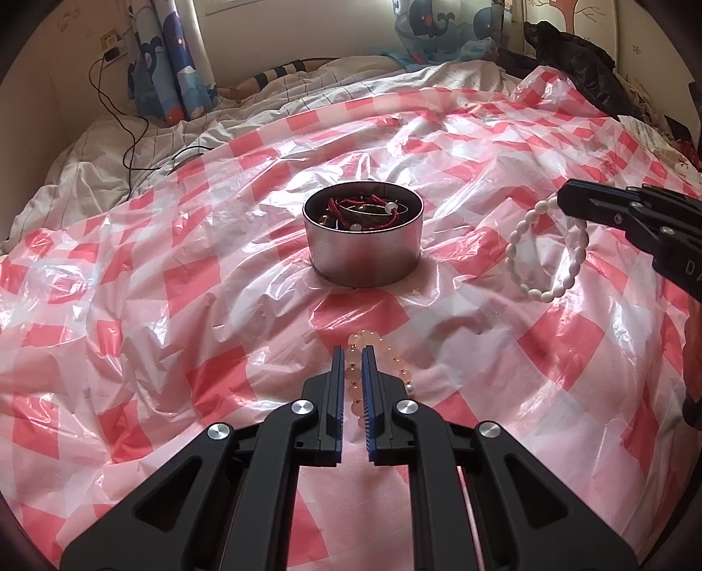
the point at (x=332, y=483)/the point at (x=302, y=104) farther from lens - The point at (x=302, y=104).
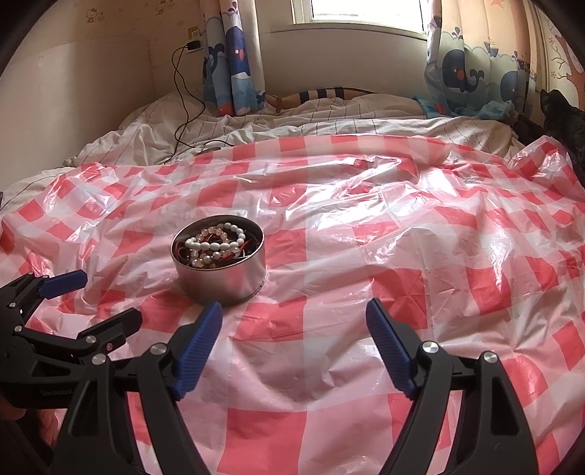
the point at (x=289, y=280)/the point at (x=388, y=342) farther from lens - The point at (x=289, y=280).
